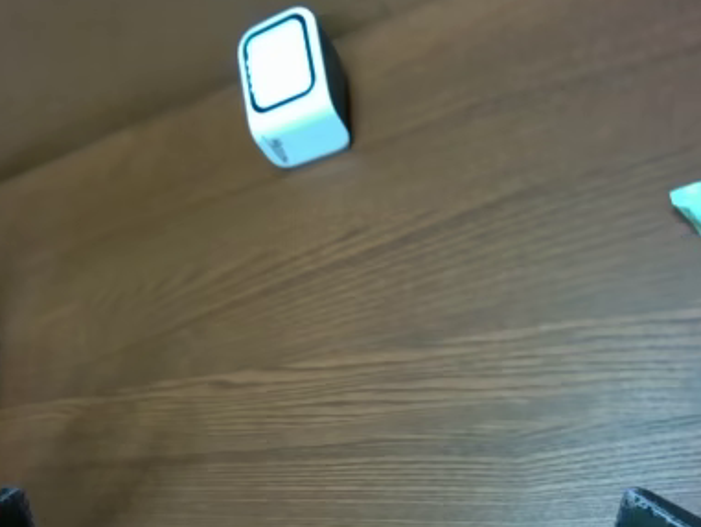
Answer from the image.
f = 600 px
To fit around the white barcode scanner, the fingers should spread 3.9in.
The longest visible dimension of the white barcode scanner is 5.5in.
